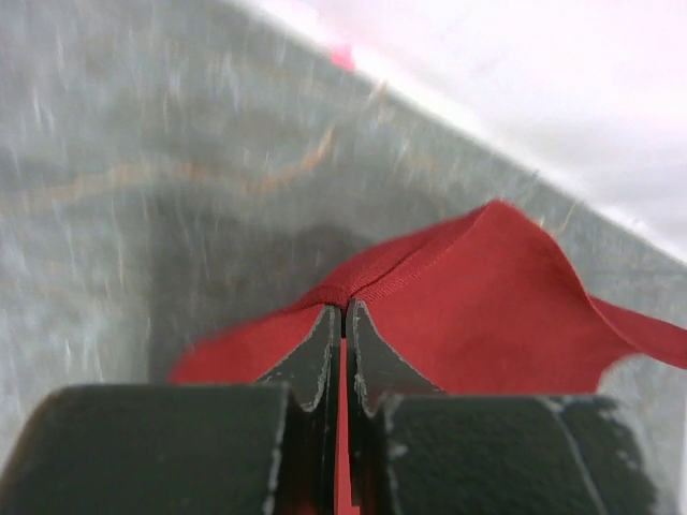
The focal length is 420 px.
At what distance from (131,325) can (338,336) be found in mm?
166

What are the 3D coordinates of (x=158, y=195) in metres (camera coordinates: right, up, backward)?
(-0.108, 0.036, -0.237)

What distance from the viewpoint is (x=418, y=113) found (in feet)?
1.148

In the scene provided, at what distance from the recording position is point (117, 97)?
0.225 metres

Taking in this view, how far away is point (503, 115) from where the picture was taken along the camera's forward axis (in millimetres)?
370

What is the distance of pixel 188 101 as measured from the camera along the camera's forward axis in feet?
0.808

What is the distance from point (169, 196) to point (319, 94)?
0.127 m

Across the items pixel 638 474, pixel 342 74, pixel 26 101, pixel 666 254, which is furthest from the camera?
pixel 666 254

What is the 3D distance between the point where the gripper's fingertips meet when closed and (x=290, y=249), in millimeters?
143

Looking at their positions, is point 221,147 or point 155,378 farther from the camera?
point 221,147

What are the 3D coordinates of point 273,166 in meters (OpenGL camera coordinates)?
(-0.050, 0.061, -0.277)

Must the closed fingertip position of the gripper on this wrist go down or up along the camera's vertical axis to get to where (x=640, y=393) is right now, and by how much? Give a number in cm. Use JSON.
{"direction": "down", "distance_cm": 17.4}

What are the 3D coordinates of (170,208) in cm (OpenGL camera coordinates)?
(-10.3, 2.9, -24.1)

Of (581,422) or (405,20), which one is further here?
(405,20)

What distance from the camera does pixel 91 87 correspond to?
0.219 meters

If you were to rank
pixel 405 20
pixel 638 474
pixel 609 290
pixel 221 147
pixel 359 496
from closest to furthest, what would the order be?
pixel 638 474, pixel 359 496, pixel 221 147, pixel 405 20, pixel 609 290

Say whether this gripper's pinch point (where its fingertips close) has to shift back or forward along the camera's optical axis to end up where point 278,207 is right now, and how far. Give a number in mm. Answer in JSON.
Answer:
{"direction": "forward", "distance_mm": 130}

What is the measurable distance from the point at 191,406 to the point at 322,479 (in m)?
0.037

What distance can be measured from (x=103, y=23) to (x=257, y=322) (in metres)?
0.185

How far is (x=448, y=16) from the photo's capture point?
0.270 m

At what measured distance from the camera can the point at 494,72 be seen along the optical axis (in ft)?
1.036

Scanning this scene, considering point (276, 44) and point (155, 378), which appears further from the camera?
point (276, 44)

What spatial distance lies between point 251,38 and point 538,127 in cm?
26.0

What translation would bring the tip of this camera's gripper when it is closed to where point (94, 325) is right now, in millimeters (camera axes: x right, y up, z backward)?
(-133, -16, -71)

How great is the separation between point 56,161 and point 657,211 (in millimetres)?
618

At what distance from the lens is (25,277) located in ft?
0.667

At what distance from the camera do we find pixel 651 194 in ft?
1.568
